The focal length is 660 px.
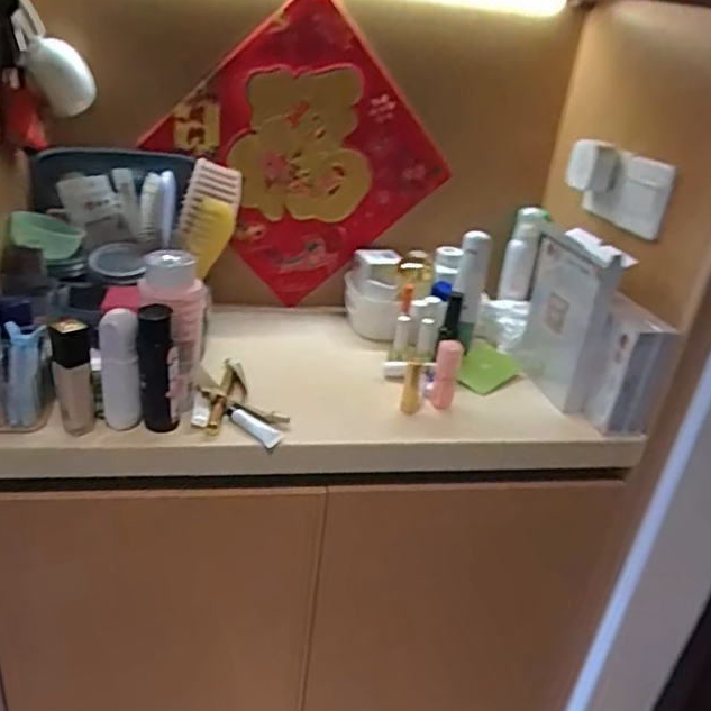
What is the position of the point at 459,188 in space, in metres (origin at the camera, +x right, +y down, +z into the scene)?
(0.207, -0.331, 1.328)

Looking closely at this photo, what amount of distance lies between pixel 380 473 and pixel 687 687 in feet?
2.153

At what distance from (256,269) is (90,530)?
450mm

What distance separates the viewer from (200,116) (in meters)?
0.887

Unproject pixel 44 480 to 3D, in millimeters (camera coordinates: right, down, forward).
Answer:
(-324, 130, 675)

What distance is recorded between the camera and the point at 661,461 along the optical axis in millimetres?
815

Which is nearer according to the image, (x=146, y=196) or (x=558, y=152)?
(x=146, y=196)

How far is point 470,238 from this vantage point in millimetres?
886

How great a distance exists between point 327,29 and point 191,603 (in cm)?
84.9

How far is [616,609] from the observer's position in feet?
3.102

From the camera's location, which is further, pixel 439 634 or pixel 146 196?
pixel 439 634

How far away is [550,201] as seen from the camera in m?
1.021

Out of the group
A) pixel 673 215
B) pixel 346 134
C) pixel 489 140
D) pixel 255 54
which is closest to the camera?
pixel 673 215

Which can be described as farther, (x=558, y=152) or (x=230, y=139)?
(x=558, y=152)

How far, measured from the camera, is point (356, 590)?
39.10 inches

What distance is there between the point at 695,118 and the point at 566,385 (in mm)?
335

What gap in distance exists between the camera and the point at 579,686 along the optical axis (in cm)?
101.4

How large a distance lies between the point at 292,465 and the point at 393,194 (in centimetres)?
48.6

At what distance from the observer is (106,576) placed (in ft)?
3.101

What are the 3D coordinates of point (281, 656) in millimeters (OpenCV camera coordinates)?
(-120, 489, 1054)

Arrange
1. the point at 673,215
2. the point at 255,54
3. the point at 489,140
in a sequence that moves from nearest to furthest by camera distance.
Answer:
the point at 673,215
the point at 255,54
the point at 489,140

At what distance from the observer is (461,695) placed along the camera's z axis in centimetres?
106.5

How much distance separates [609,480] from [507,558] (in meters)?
0.183
